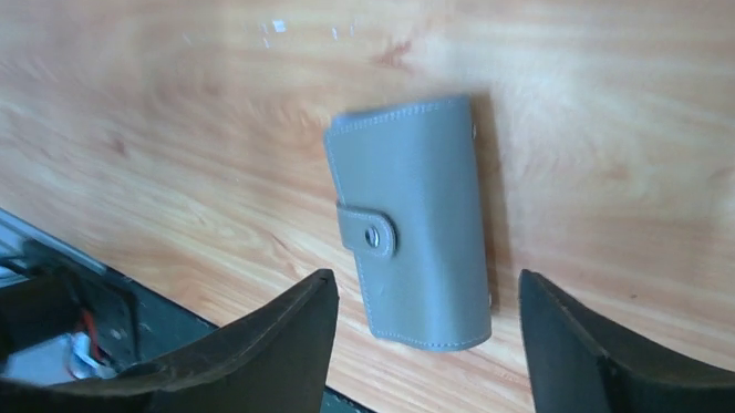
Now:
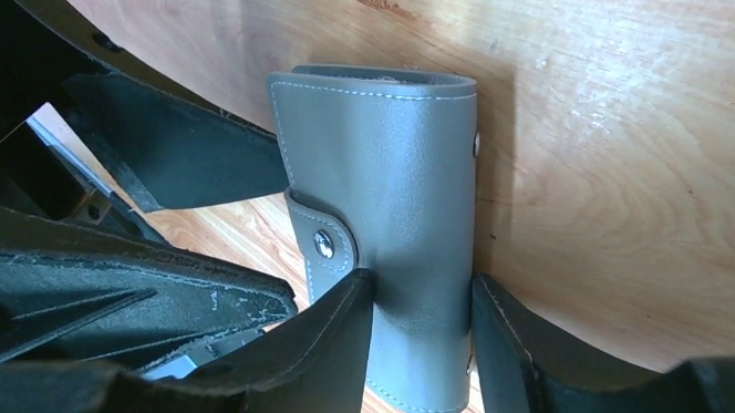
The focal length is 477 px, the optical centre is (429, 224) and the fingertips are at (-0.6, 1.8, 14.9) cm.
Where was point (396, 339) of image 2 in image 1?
[425, 287]
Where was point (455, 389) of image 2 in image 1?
[476, 322]
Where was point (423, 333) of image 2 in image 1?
[446, 273]
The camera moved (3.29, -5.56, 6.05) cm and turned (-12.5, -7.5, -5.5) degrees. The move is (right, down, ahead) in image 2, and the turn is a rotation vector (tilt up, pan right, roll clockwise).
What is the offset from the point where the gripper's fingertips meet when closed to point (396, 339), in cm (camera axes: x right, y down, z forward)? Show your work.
Match in image 1: (425, 287)
Lens distortion: small
With the camera's turn undone = (425, 287) rotated by (12.5, 7.5, 5.5) degrees = (487, 185)
Parallax in y = 185 - 339 = -154 px
Pixels from centre = 185 - 224 = -39 px
Depth = (focal length × move down - pixels from centre × move ahead) / parallax = (477 × (-5.56) - (-39) × 6.05) / (-154) = (-2652.12 - (-235.95)) / (-154) = -2416.17 / (-154) = 15.7 cm
Right of the camera = (x - centre x) × depth / focal length = (396 - 429) × 15.7 / 477 = -1.1 cm
Down from the camera = (y - centre y) × depth / focal length = (339 - 224) × 15.7 / 477 = 3.8 cm
Offset = (right, down, depth) - fingertips = (-1.1, 3.8, 15.7) - (-0.6, 1.8, 14.9) = (-0.5, 2.0, 0.8) cm
Would the fingertips close on that exact spot? maybe
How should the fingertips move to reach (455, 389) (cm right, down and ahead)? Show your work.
Match in image 1: (476, 322)
Lens distortion: small
With the camera's turn undone = (476, 322) rotated by (12.5, 7.5, 5.5) degrees = (534, 225)
Parallax in y = 225 - 389 = -164 px
Pixels from centre = 225 - 224 = 1 px
Depth = (focal length × move down - pixels from centre × move ahead) / parallax = (477 × (-5.56) - 1 × 6.05) / (-164) = (-2652.12 - 6.05) / (-164) = -2658.17 / (-164) = 16.2 cm
Right of the camera = (x - centre x) × depth / focal length = (455 - 429) × 16.2 / 477 = 0.9 cm
Down from the camera = (y - centre y) × depth / focal length = (389 - 224) × 16.2 / 477 = 5.6 cm
Offset = (right, down, depth) - fingertips = (0.9, 5.6, 16.2) - (-0.6, 1.8, 14.9) = (1.5, 3.8, 1.3) cm
Would the fingertips close on that exact spot? no
